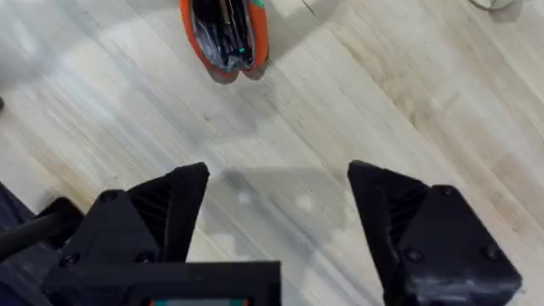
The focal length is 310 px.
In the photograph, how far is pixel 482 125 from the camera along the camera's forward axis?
1.535 feet

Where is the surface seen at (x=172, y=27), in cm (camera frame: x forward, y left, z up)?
(41.2, 13.6, 16.1)

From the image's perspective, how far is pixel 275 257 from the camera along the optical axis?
0.43m

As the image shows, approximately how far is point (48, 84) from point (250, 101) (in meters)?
0.25

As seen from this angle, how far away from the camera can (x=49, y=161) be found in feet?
1.29

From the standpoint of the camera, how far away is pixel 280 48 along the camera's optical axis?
43.0cm

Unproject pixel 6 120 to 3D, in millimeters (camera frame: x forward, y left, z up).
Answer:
(386, 335, 35)

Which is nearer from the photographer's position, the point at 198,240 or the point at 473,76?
the point at 198,240

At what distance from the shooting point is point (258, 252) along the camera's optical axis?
1.396 feet

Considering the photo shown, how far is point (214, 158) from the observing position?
418mm

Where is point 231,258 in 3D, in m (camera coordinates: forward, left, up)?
(0.423, 0.060, -0.150)

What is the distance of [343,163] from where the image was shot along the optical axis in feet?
1.45

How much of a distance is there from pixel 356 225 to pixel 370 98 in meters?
0.18

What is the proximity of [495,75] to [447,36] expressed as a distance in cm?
9.6

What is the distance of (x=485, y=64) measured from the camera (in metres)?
0.47

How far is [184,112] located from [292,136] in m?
0.15

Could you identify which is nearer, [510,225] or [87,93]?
[87,93]

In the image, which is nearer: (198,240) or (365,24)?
(198,240)

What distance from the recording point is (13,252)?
0.29m

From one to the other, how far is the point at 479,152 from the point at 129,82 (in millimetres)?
509

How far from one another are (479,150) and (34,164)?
0.61 m
